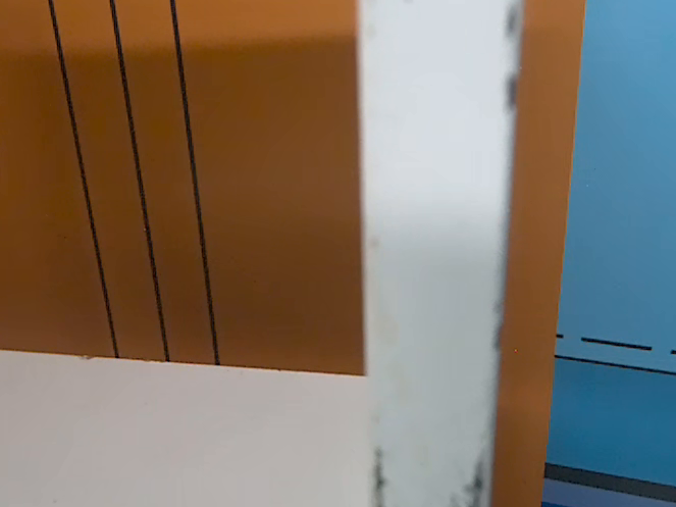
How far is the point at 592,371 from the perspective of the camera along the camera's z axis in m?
0.34

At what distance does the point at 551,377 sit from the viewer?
351 mm

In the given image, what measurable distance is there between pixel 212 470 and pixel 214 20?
212 mm

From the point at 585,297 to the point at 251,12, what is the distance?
0.21m

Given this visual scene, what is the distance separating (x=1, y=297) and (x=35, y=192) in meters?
0.08

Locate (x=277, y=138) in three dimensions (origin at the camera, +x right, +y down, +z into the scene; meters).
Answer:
(-0.028, -0.055, 0.367)

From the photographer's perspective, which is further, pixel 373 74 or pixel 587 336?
pixel 587 336

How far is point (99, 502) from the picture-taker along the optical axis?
0.23 meters

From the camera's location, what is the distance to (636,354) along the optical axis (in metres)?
0.33

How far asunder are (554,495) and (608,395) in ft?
0.23

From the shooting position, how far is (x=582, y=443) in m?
0.36

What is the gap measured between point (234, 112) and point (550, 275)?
180 mm

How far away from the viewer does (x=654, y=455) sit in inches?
13.49

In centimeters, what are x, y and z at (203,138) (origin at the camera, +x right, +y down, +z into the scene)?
(-6.8, -5.7, 38.5)

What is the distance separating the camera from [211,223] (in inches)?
15.83

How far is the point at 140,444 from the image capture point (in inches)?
10.28

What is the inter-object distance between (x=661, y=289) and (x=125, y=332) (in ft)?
1.05

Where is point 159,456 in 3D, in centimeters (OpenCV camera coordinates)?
(-6.1, 6.8, 25.3)

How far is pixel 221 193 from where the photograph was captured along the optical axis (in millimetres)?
392
